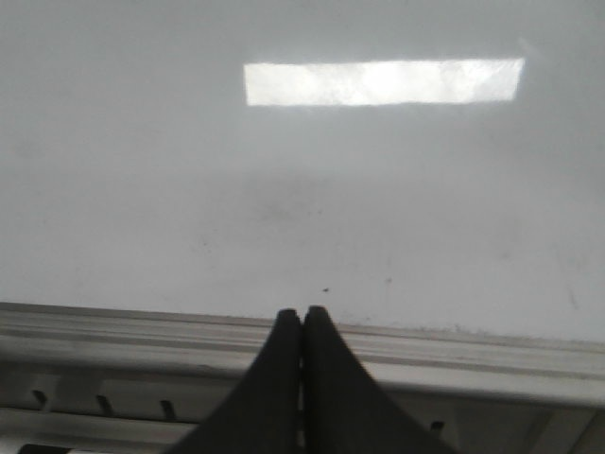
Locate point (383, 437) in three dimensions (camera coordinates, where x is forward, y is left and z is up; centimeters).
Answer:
(6.4, -1.1, -3.0)

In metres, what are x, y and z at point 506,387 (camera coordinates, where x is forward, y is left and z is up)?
(0.189, -0.081, -0.069)

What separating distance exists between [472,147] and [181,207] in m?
0.12

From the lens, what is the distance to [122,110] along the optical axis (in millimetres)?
202

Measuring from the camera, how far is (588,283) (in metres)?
0.19

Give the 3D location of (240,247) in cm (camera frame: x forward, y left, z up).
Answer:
(19.0, 2.7, -1.2)

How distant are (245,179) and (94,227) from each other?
65mm

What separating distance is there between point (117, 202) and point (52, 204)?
27 millimetres

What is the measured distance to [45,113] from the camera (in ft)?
0.67

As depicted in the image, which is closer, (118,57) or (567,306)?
(567,306)

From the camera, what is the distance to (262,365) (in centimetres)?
8.6

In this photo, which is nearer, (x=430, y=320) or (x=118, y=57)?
(x=430, y=320)

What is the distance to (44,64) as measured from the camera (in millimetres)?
206

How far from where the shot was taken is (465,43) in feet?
0.66

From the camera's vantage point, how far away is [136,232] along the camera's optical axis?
0.19 meters

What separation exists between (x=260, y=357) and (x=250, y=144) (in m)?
0.12

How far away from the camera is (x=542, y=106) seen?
0.20 meters

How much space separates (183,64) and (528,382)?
0.645 ft

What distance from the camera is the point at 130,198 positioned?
0.638 feet

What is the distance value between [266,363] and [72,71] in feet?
0.58
